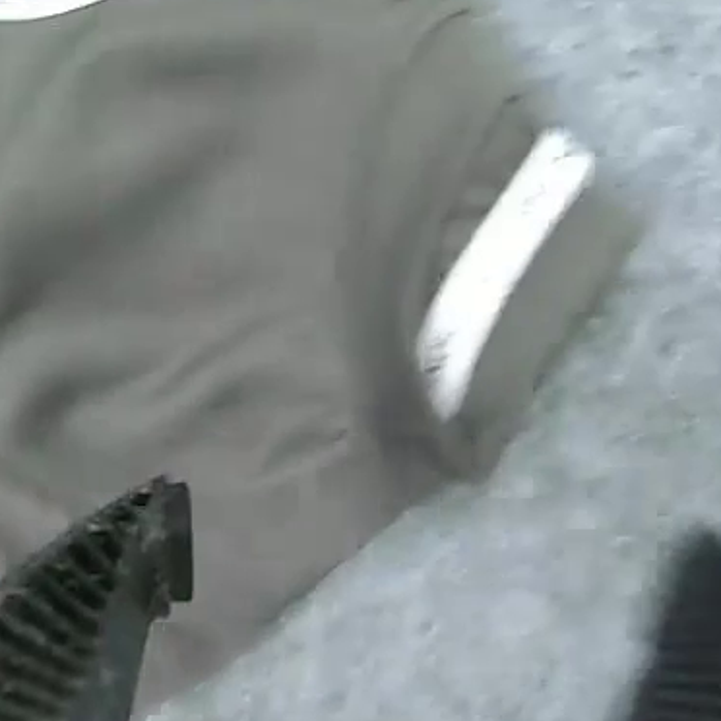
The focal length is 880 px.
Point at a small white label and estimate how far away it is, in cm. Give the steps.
Pixel: (557, 171)
Edges: (427, 388), (572, 136)
Size in the image = √((572 - 427)² + (388 - 136)²) = 291 px
Actual size ≈ 6.4 cm
Distance from the camera = focal length × actual size / size in the image = 880 × 6.4 / 291 = 19.4 cm
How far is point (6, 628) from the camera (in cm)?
10.0
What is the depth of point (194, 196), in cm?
19.4
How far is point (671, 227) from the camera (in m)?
0.200
